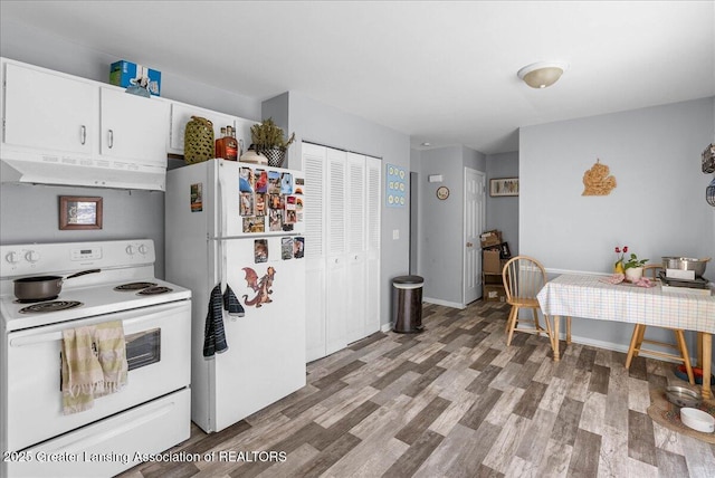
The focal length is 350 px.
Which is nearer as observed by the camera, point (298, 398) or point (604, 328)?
point (298, 398)

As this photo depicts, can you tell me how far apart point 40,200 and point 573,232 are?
4.77 metres

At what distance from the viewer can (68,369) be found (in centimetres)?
170

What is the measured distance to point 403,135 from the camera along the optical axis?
183 inches

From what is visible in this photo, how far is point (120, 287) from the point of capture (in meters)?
2.30

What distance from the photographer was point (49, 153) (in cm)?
201

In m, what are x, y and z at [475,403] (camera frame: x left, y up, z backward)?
(-0.88, -1.23, -2.63)

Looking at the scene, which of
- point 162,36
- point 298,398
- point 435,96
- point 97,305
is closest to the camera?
point 97,305

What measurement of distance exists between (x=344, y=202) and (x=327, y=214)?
11.3 inches

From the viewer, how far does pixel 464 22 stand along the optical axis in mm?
2066

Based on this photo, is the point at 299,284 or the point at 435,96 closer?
the point at 299,284

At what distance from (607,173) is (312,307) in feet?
11.2

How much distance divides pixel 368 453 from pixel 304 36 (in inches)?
102

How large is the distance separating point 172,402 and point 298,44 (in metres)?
2.39

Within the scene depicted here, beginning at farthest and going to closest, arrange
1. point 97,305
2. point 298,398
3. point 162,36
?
1. point 298,398
2. point 162,36
3. point 97,305

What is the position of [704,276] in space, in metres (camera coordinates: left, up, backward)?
(-3.25, -0.35, -3.32)

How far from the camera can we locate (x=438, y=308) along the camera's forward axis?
5375mm

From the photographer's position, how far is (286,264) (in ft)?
8.65

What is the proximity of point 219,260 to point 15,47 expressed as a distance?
1732 millimetres

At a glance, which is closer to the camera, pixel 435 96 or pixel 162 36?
pixel 162 36

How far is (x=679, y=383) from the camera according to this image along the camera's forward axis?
2943 mm

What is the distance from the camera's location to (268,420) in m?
2.43

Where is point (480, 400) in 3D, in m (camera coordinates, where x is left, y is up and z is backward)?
(-0.93, -1.22, -2.68)
